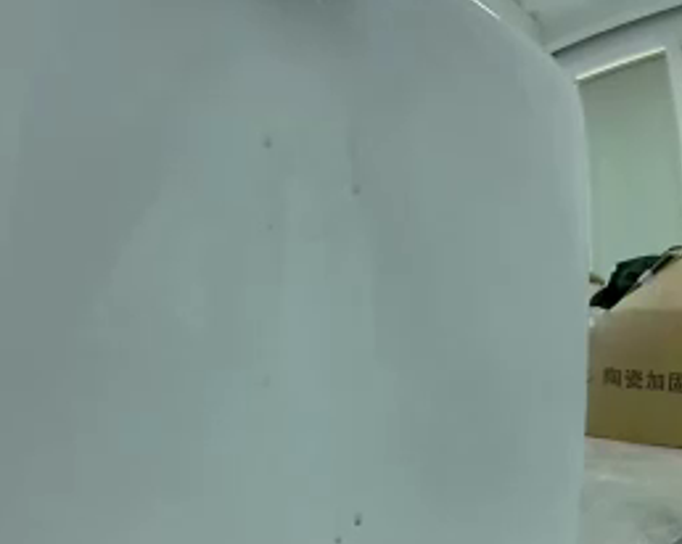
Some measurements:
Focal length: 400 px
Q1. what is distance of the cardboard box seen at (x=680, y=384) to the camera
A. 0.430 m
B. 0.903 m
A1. B

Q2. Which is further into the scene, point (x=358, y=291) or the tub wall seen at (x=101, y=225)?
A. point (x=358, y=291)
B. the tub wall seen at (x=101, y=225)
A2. A

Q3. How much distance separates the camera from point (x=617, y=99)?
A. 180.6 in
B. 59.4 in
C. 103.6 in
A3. C

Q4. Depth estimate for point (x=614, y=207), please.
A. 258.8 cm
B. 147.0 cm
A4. A

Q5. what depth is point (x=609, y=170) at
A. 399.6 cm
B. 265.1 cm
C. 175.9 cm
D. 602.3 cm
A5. B

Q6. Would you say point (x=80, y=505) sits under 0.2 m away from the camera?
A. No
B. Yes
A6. B

